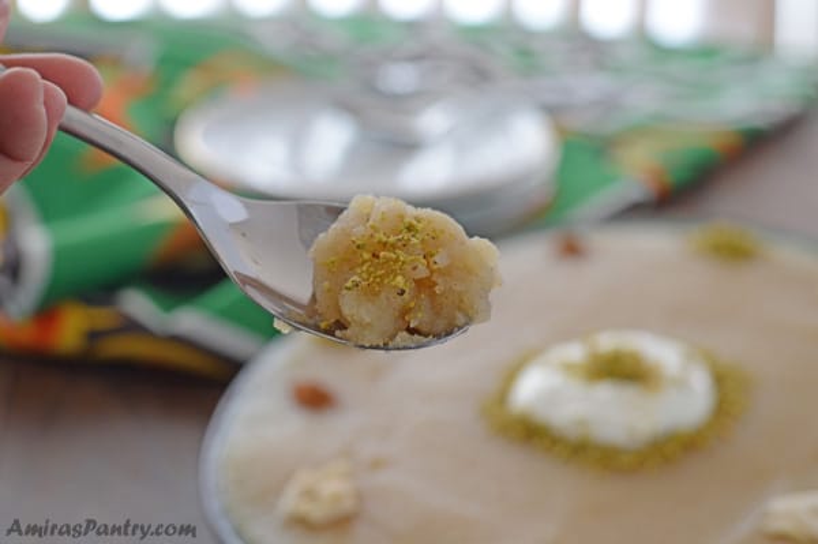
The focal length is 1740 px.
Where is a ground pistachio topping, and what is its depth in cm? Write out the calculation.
Location: (614, 386)
Edges: (483, 408), (745, 400)
Size in pixels = √((745 - 483)² + (408 - 400)²) = 262 px
Real size ≈ 7.4 cm
Distance = focal length × real size / size in pixels = 1740 × 7.4 / 262 = 49.1 cm
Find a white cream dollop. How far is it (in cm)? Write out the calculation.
Location: (615, 396)
Edges: (509, 393), (713, 390)
Size in pixels = √((713 - 509)² + (393 - 390)²) = 204 px
Real size ≈ 5.8 cm
Distance = focal length × real size / size in pixels = 1740 × 5.8 / 204 = 49.5 cm
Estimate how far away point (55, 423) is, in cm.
50.8
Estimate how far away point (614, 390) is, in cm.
49.3
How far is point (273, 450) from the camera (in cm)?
47.7
